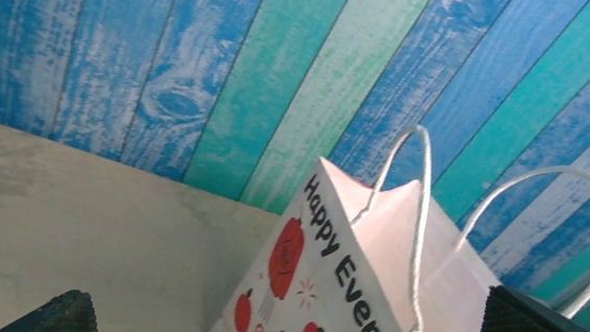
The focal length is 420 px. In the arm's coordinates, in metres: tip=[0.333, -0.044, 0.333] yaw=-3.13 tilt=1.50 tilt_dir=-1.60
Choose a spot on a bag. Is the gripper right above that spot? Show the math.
Bag: at (295, 283)
Where the gripper would land: below the picture
Gap right in the picture ≈ 0.070 m
Gap up in the picture ≈ 0.141 m
Picture right, in the arm's axes = (cos(yaw), sin(yaw)) = (cos(-3.13), sin(-3.13)) = (-1.000, -0.012)
Picture up, in the arm's axes = (-sin(yaw), cos(yaw)) = (0.012, -1.000)
Move = gap right × picture right + gap up × picture up = 0.070 × (-1.000, -0.012) + 0.141 × (0.012, -1.000) = (-0.068, -0.142) m
Target = tip + move = (0.333, -0.044) + (-0.068, -0.142) = (0.265, -0.186) m
Length of the move = √((-0.068)² + (-0.142)²) = 0.157 m
Lined up (within 0.02 m)? 0.157 ≥ 0.02, so no
